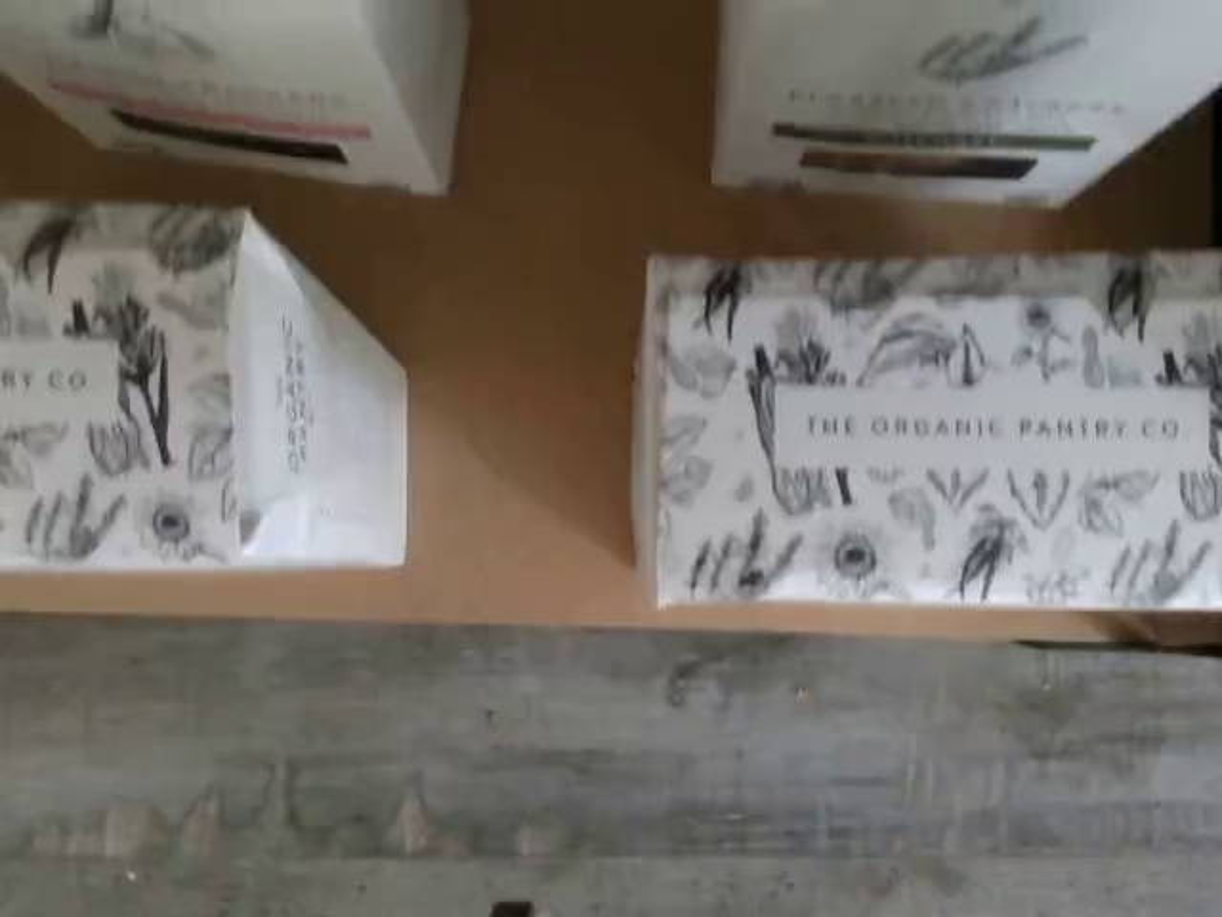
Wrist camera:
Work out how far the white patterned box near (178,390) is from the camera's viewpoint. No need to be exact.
20 centimetres.
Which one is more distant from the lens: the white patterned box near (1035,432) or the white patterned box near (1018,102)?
The white patterned box near (1018,102).
